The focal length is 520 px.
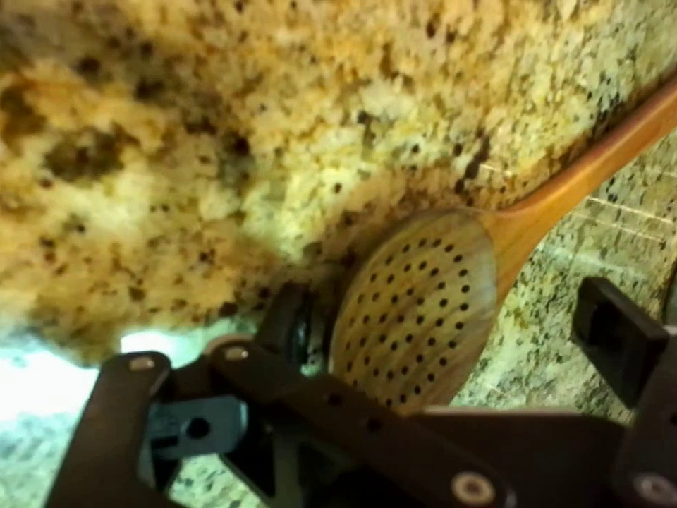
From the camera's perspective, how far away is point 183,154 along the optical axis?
0.12 m

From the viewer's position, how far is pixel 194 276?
133mm

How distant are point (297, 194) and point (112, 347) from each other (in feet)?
0.20

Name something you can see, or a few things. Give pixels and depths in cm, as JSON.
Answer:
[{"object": "wooden spoon", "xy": [511, 239], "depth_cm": 19.2}]

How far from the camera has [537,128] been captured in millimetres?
197

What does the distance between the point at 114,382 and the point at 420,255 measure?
3.93 inches

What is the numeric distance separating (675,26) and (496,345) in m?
0.17

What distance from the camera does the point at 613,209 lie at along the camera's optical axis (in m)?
0.26

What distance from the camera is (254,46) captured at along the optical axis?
12.1cm

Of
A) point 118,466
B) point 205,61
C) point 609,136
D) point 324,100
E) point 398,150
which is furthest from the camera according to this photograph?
point 609,136

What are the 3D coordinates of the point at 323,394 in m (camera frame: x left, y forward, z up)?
(0.003, 0.093, -0.025)

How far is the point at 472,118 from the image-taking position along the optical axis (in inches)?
6.83

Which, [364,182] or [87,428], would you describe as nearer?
[87,428]

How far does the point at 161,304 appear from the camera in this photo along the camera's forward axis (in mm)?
130

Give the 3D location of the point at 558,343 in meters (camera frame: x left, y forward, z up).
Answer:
(-0.116, 0.272, -0.048)

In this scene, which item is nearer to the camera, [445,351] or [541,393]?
[445,351]

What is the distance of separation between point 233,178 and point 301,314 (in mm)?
39

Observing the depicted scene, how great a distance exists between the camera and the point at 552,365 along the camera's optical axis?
0.28 metres
